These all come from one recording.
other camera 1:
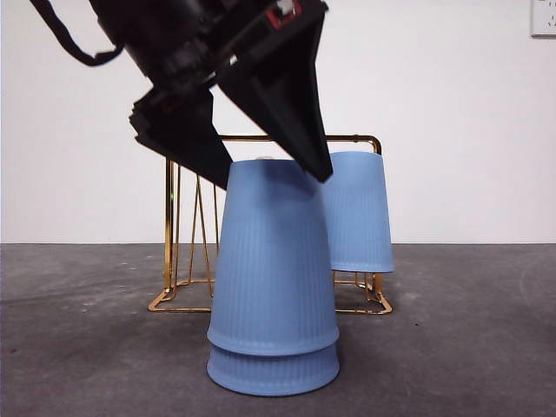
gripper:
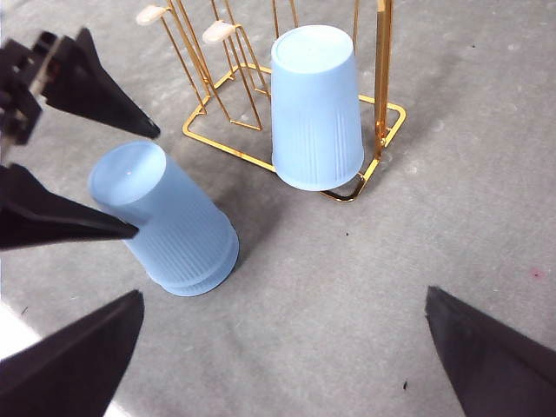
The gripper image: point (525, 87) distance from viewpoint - 16 inches.
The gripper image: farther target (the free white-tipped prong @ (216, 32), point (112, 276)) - Point (112, 276).
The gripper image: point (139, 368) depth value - 13 inches.
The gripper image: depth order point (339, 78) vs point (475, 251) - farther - Point (475, 251).
